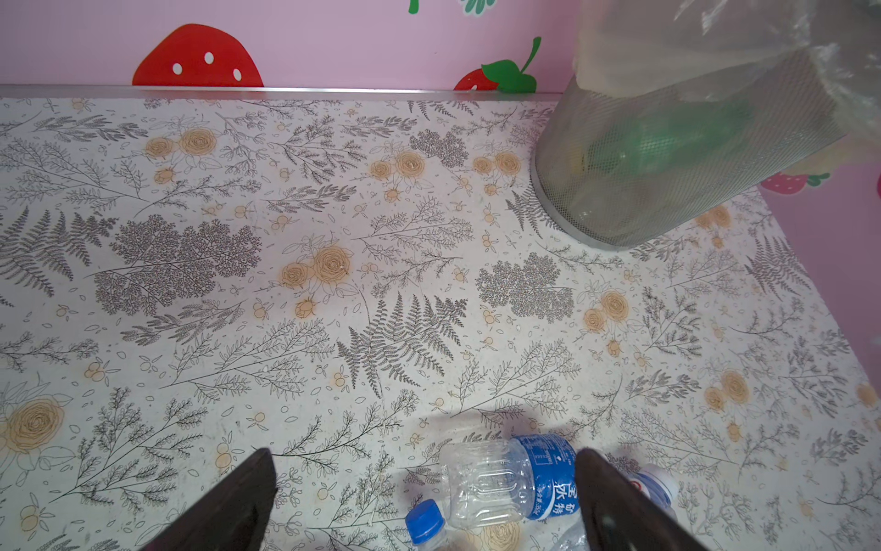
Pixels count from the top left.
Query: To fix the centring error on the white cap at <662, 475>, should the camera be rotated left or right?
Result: Right.
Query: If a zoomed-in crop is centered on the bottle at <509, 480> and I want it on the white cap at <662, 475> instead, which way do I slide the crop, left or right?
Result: Right.
